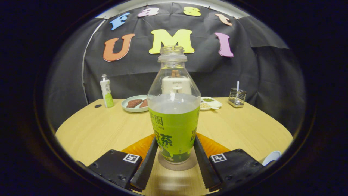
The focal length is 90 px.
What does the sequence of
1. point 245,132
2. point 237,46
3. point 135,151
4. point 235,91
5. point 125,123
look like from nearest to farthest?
point 135,151
point 245,132
point 125,123
point 235,91
point 237,46

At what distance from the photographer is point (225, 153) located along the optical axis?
64 millimetres

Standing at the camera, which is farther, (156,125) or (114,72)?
(114,72)

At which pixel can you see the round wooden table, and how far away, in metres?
(244, 128), 0.232 metres

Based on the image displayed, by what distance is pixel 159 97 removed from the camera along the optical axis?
85 millimetres

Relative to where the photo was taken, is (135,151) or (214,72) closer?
(135,151)

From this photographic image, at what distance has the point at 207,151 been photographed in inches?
3.31

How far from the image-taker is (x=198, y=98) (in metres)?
0.094

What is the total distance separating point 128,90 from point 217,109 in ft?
2.000

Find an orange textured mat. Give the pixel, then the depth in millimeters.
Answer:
(137, 147), 93 millimeters

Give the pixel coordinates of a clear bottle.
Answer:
[174, 114]

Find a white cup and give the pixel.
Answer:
(271,157)

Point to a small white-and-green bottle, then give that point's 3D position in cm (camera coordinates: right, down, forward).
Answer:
[106,91], at (-37.6, -4.8, 35.5)

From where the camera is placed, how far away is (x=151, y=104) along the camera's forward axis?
0.089 m

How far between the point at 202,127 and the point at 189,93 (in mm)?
227

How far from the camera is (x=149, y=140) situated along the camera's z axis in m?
0.116

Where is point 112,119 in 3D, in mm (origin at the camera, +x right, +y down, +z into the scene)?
(-275, 94, 290)

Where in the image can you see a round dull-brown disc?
[166, 165]

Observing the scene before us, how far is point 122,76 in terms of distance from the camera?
0.550 meters

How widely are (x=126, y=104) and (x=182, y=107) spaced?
44.1cm

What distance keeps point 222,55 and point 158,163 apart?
2.746ft

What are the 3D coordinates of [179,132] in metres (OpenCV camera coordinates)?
(0.003, 0.041, 0.088)

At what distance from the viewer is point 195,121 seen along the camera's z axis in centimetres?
9.6
